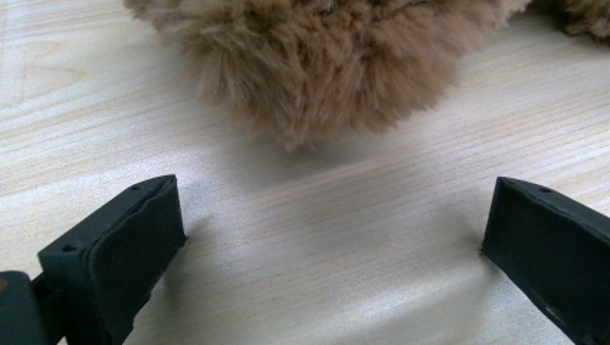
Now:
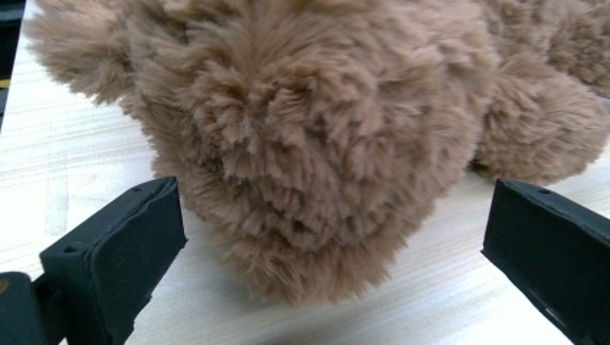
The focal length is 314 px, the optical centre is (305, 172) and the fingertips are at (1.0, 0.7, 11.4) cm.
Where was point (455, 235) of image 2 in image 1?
[530, 105]
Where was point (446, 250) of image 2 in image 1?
[518, 123]
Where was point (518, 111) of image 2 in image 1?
out of view
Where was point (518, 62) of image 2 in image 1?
out of view
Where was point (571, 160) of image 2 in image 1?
out of view
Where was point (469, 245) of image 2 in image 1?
[552, 117]
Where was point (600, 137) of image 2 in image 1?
out of view
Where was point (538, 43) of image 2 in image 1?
out of view
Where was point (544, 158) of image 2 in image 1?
out of view
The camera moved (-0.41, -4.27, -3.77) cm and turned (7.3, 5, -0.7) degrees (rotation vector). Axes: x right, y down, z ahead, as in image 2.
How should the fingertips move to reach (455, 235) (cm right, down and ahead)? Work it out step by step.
Match in image 1: (530, 105)
Lens distortion: small
With the camera's turn undone = (530, 105) rotated by (-7.3, -5, 0.7) degrees = (488, 151)
Parallax in y = 151 − 235 = -84 px
Pixels from centre = 151 − 172 = -21 px
Depth = (focal length × move down − pixels from centre × move ahead) / parallax = (314 × (-4.27) − (-21) × (-3.77)) / (-84) = (-1340.78 − 79.17) / (-84) = -1419.95 / (-84) = 16.9 cm
Right of the camera = (x − centre x) × depth / focal length = (455 − 305) × 16.9 / 314 = 8.1 cm
Down from the camera = (y − centre y) × depth / focal length = (235 − 172) × 16.9 / 314 = 3.4 cm
Offset = (right, down, depth) − fingertips = (8.1, 3.4, 16.9) − (1.0, 0.7, 11.4) = (7.1, 2.7, 5.5) cm
If I closed now, would that point be between the fingertips? no
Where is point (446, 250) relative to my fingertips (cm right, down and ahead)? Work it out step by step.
Match in image 1: (518, 123)
Lens distortion: small
With the camera's turn undone = (518, 123) rotated by (-7.3, -5, 0.7) degrees = (478, 167)
Parallax in y = 167 − 250 = -83 px
Pixels from centre = 167 − 172 = -5 px
Depth = (focal length × move down − pixels from centre × move ahead) / parallax = (314 × (-4.27) − (-5) × (-3.77)) / (-83) = (-1340.78 − 18.85) / (-83) = -1359.63 / (-83) = 16.4 cm
Right of the camera = (x − centre x) × depth / focal length = (446 − 305) × 16.4 / 314 = 7.4 cm
Down from the camera = (y − centre y) × depth / focal length = (250 − 172) × 16.4 / 314 = 4.1 cm
Offset = (right, down, depth) − fingertips = (7.4, 4.1, 16.4) − (1.0, 0.7, 11.4) = (6.4, 3.4, 5.0) cm
If I closed now, would that point be between the fingertips? no
